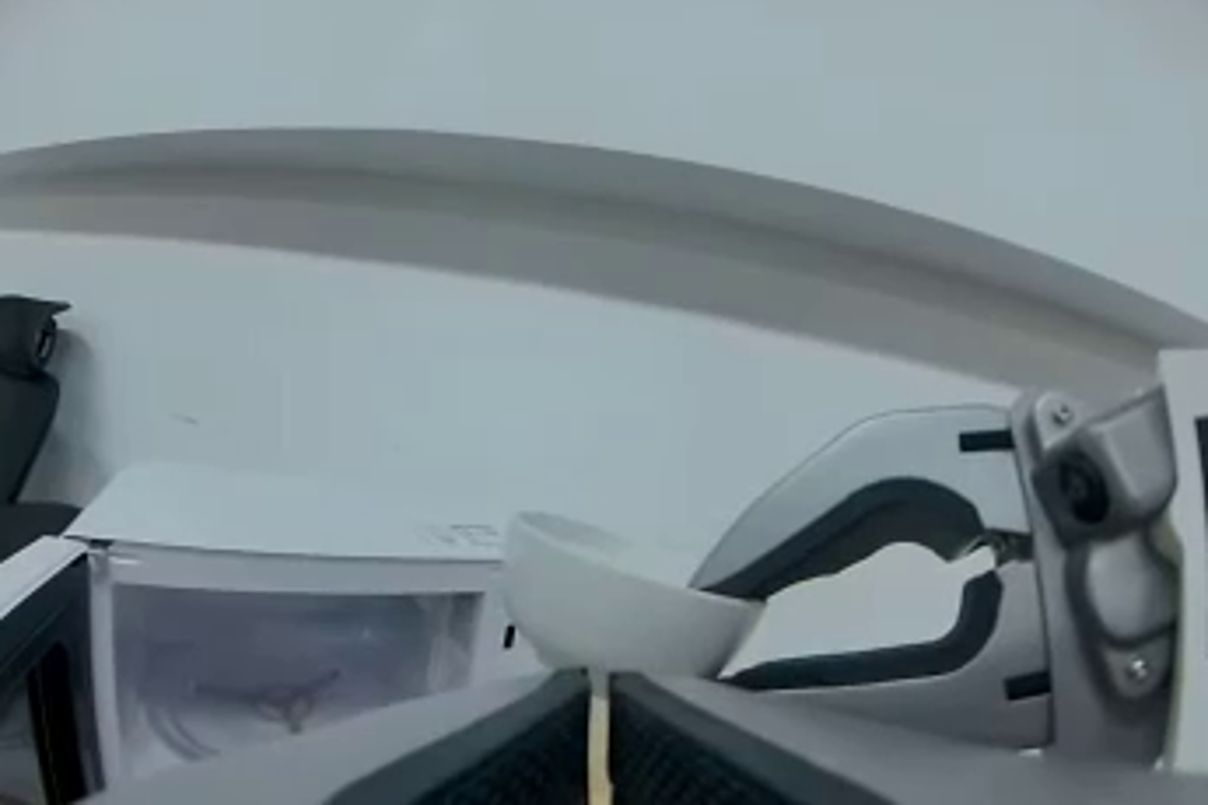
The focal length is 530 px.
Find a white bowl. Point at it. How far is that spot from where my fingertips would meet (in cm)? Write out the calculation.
Where the fingertips would meet: at (636, 655), depth ≈ 11.0 cm
White bowl: at (579, 596), depth ≈ 15.3 cm
Forward = object depth - fingertip depth = 15.3 - 11.0 = 4.3 cm
Right of the fingertips ≈ -1.4 cm
Down from the fingertips ≈ 0.2 cm
Straight-line distance = √(forward² + right² + down²) = √(4.3² + (-1.4)² + 0.2²) = 4.5 cm
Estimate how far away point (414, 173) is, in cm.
82.3
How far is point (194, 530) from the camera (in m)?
0.324
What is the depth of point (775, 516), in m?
0.160
